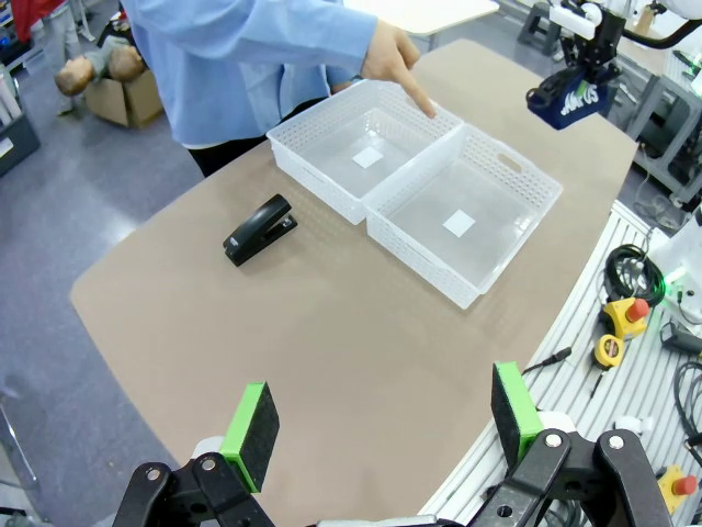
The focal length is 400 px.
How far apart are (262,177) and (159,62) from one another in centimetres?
28.9

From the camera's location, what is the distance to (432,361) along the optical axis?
0.523 m

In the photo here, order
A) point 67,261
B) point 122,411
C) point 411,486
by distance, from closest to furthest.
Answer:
point 411,486 < point 122,411 < point 67,261

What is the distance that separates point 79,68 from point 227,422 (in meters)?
2.300

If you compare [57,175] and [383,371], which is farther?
[57,175]

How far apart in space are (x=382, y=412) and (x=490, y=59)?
0.976m

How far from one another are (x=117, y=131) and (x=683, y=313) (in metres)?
2.798

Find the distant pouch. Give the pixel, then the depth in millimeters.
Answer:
[568,94], 548 millimeters

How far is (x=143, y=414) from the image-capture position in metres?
0.453

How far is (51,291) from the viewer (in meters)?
1.502

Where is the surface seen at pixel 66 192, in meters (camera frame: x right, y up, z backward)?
(-1.627, 0.438, -1.812)

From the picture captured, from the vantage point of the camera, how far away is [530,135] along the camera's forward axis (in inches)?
31.27

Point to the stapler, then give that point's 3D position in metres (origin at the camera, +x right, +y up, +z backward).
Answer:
[260, 228], at (-0.134, 0.059, -0.561)

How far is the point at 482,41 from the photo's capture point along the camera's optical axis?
2905 millimetres

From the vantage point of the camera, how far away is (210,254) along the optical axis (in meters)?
0.585

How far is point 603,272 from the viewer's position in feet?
2.604

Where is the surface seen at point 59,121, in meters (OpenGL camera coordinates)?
(-2.128, 1.077, -2.178)

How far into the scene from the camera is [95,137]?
2.052 m
